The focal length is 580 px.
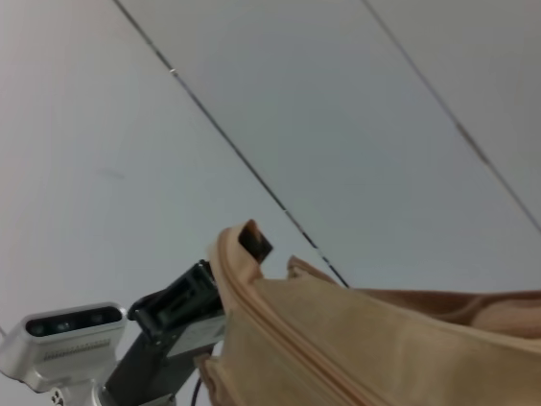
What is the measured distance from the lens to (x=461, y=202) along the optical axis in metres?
0.78

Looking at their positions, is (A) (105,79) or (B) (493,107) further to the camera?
(A) (105,79)

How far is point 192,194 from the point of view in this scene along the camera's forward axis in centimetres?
87.5

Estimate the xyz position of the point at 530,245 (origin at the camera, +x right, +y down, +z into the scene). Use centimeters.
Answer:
(33.6, 5.5, 74.6)

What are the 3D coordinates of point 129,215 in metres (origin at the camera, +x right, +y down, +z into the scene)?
(-0.201, 0.018, 0.840)

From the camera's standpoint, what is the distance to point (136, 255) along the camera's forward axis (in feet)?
2.73

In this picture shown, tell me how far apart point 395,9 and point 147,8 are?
0.38 meters

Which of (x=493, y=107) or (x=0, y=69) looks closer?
(x=493, y=107)

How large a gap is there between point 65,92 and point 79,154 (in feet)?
0.30

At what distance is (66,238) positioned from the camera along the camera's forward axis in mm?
806

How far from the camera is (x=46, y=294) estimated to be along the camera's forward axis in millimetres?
785

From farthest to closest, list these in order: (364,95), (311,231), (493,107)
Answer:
1. (311,231)
2. (364,95)
3. (493,107)

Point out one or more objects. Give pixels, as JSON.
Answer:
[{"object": "zipper", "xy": [326, 371]}, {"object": "bag", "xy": [431, 357]}]

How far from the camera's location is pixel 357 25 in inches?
29.85

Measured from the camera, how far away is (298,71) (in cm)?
82.3

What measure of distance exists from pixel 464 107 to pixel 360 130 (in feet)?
0.53

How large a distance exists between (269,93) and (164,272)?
301mm

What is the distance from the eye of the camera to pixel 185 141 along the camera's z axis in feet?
2.91
